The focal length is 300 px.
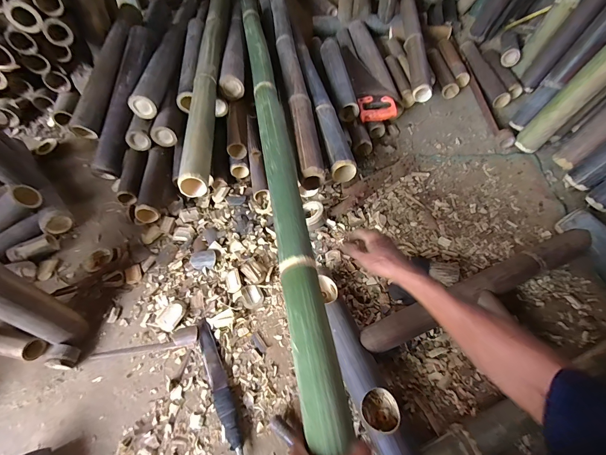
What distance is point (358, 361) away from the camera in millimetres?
568

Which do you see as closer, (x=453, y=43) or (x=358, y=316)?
(x=358, y=316)

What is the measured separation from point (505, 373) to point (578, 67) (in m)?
0.86

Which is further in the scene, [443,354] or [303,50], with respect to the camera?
[303,50]

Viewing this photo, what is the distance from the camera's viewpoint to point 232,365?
0.64 meters

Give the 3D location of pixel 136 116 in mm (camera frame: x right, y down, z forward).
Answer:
(-510, -340, 925)

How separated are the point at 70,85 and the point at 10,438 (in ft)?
3.45

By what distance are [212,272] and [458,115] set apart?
936mm

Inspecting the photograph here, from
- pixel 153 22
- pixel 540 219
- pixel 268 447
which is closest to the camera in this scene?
pixel 268 447

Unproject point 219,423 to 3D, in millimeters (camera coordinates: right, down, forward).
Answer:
(-161, 377, 583)

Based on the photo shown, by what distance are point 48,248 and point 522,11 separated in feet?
6.12

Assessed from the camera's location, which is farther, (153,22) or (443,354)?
(153,22)

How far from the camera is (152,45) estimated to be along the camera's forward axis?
1020mm

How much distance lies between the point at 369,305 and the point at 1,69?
1.29m

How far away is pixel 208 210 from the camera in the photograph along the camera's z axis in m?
0.85

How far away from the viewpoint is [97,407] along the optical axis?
0.61 metres

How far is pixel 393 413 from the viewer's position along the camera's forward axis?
1.814ft

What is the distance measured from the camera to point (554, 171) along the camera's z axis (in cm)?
85.4

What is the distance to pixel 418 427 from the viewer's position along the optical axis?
0.56 m

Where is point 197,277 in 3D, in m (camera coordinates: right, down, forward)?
(-0.262, 0.125, 0.756)

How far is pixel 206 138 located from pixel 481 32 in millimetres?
1175

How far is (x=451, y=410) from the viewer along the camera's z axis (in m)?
0.57

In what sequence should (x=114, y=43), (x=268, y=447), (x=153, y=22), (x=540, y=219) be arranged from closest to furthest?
1. (x=268, y=447)
2. (x=540, y=219)
3. (x=114, y=43)
4. (x=153, y=22)
